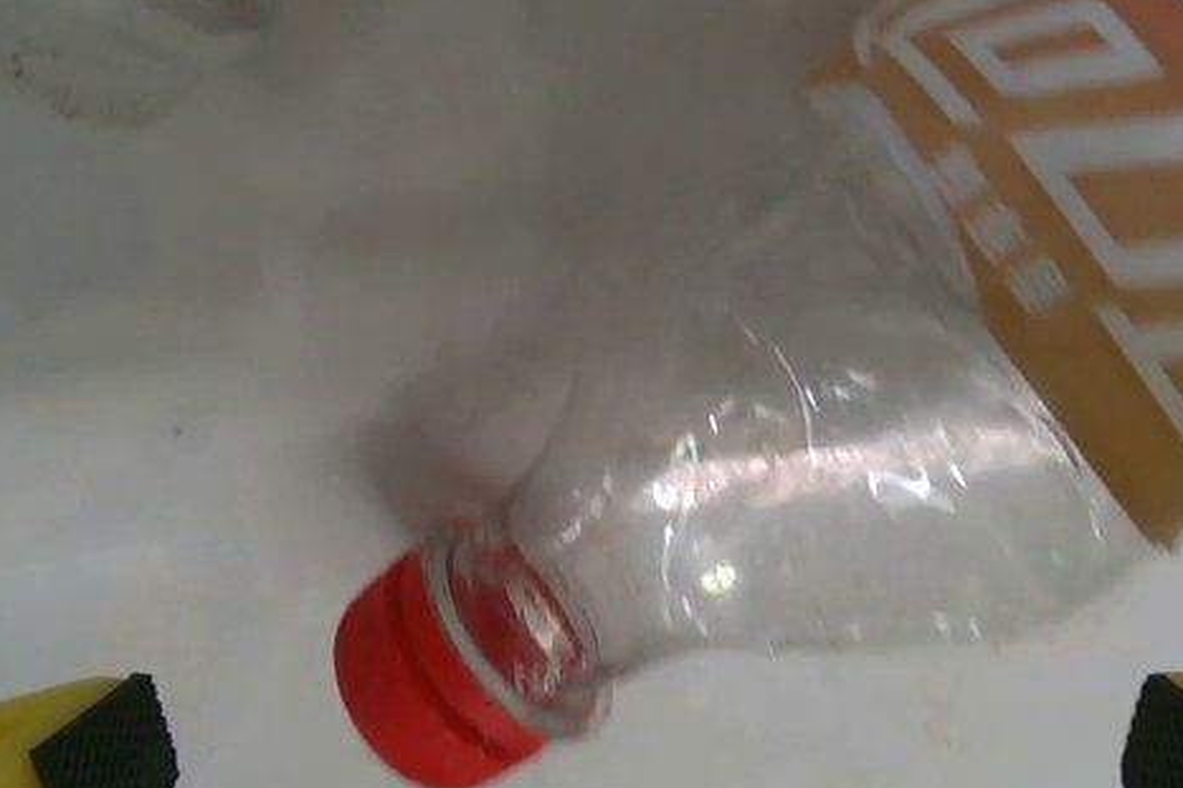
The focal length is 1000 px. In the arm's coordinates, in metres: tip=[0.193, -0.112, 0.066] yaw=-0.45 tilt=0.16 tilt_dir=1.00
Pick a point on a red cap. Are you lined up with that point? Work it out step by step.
Red cap: at (426, 680)
Spot straight below the gripper: (632, 498)
Gap right in the image ≈ -0.025 m
Gap up in the image ≈ -0.009 m
Image right, in the arm's axes = (cos(yaw), sin(yaw)) = (cos(-0.45), sin(-0.45)) = (0.900, -0.435)
Image up, in the arm's axes = (-sin(yaw), cos(yaw)) = (0.435, 0.900)
Move = gap right × image right + gap up × image up = -0.025 × (0.900, -0.435) + (-0.009) × (0.435, 0.900) = (-0.026, 0.003) m
Target = tip + move = (0.193, -0.112) + (-0.026, 0.003) = (0.167, -0.109) m
Length of the move = √((-0.026)² + 0.003²) = 0.026 m
Lined up (within 0.02 m)? 0.026 ≥ 0.02, so no
